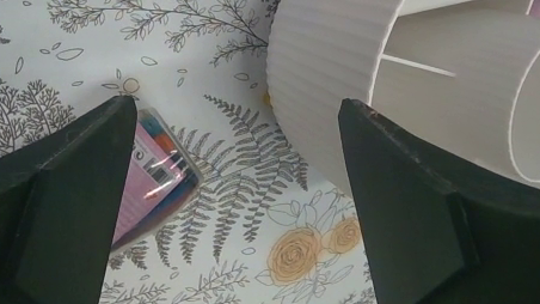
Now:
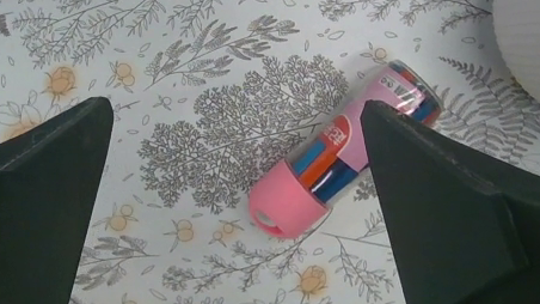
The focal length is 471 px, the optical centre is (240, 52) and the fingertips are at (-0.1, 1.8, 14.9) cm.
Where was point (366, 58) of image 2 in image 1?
[109, 90]
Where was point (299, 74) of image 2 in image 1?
[1, 108]
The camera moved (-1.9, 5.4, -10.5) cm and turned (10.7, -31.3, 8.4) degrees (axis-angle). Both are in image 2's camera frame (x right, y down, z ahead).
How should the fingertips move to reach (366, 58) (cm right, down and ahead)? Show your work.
Match in image 1: (109, 90)
Lens distortion: small
Corrected for the turn = (109, 90) rotated by (-10.7, 31.3, -8.4) degrees = (387, 183)
Disparity in y = 183 − 58 = 125 px
Pixels from centre = 183 − 52 = 131 px
Depth = (focal length × move down − pixels from centre × move ahead) ÷ disparity = (471 × 5.4 − 131 × (-10.5)) ÷ 125 = (2543.4 − (-1375.5)) ÷ 125 = 3918.9 ÷ 125 = 31.4 cm
Right of the camera = (x − centre x) × depth ÷ focal length = (366 − 240) × 31.4 ÷ 471 = 8.4 cm
Down from the camera = (y − centre y) × depth ÷ focal length = (58 − 52) × 31.4 ÷ 471 = 0.4 cm
Offset = (right, down, depth) − fingertips = (8.4, 0.4, 31.4) − (-0.1, 1.8, 14.9) = (8.5, -1.4, 16.5) cm
Is that point where the fingertips would close? no
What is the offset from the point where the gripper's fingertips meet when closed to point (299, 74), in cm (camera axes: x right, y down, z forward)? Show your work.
Match in image 1: (1, 108)
Lens distortion: small
Corrected for the turn = (1, 108) rotated by (-10.7, 31.3, -8.4) degrees = (288, 206)
Disparity in y = 206 − 74 = 132 px
Pixels from centre = 206 − 52 = 154 px
Depth = (focal length × move down − pixels from centre × move ahead) ÷ disparity = (471 × 5.4 − 154 × (-10.5)) ÷ 132 = (2543.4 − (-1617)) ÷ 132 = 4160.4 ÷ 132 = 31.5 cm
Right of the camera = (x − centre x) × depth ÷ focal length = (299 − 240) × 31.5 ÷ 471 = 3.9 cm
Down from the camera = (y − centre y) × depth ÷ focal length = (74 − 52) × 31.5 ÷ 471 = 1.5 cm
Offset = (right, down, depth) − fingertips = (3.9, 1.5, 31.5) − (-0.1, 1.8, 14.9) = (4.0, -0.3, 16.6) cm
Is that point where the fingertips would close? no
